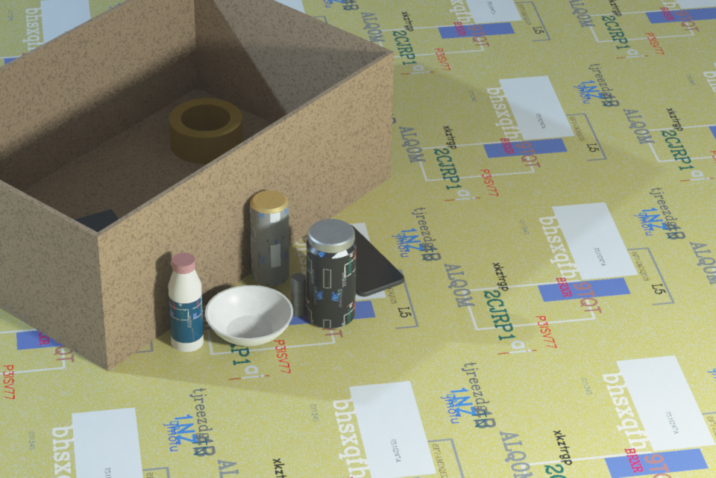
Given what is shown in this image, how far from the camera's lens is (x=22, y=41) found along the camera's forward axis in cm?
337.3

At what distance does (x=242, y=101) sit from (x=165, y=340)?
0.585 meters

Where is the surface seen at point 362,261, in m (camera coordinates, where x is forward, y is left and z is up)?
(2.877, -0.006, -0.031)

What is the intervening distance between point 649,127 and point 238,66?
2.141 feet

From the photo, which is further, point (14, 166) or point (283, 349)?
point (14, 166)

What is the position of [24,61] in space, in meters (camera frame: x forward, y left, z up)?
(2.911, 0.479, 0.255)

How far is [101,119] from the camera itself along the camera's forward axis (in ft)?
10.157

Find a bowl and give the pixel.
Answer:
[249,314]

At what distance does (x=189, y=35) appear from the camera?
3186 millimetres

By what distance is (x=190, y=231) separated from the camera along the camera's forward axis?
8.890ft

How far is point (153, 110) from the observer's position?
3.189m

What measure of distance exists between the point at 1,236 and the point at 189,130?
45.5 cm

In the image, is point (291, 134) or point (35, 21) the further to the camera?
point (35, 21)

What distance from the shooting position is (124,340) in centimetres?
268.8

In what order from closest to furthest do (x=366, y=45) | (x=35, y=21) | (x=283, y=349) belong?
(x=283, y=349) → (x=366, y=45) → (x=35, y=21)

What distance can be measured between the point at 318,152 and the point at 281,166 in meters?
0.082

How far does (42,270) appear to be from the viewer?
267.7 cm

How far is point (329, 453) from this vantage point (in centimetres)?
256.1

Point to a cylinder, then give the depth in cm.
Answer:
(298, 294), 276.2 cm
